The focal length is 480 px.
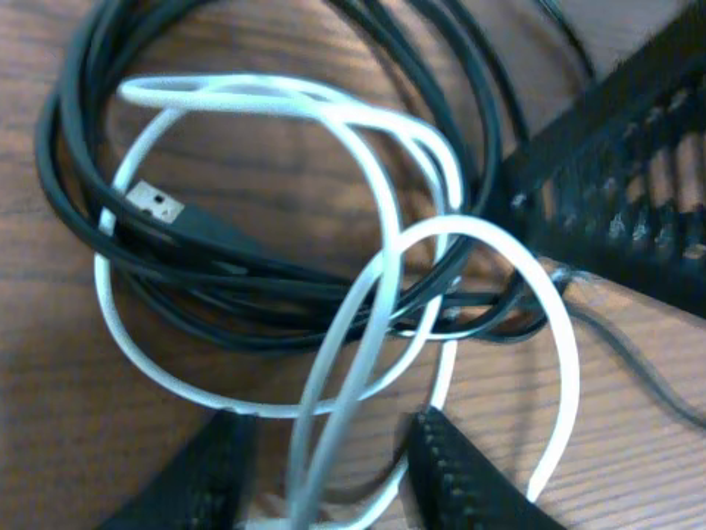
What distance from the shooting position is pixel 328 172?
0.454ft

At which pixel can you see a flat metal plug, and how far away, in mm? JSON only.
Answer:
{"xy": [158, 206], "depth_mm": 116}

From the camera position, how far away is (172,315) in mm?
112

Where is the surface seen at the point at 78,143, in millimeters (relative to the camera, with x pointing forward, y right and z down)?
(107, -63, -28)

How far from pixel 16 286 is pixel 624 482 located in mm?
187

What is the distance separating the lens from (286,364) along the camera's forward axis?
123 millimetres

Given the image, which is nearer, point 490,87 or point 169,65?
point 169,65

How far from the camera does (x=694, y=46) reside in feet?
0.27

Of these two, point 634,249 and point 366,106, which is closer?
point 634,249

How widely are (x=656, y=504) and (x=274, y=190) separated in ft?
0.54

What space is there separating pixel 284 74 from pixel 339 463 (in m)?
0.11

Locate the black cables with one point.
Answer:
[55, 147]

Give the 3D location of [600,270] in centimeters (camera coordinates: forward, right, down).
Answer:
(10.6, 5.4, 0.1)

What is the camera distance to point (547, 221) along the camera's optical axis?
118 millimetres

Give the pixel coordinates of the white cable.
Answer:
(236, 102)

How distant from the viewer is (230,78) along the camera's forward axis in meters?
0.13

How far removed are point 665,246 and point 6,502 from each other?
141 millimetres

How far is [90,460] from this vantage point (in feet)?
0.33

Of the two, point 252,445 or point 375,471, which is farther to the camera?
point 375,471

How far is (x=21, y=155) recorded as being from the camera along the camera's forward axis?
10.7 centimetres
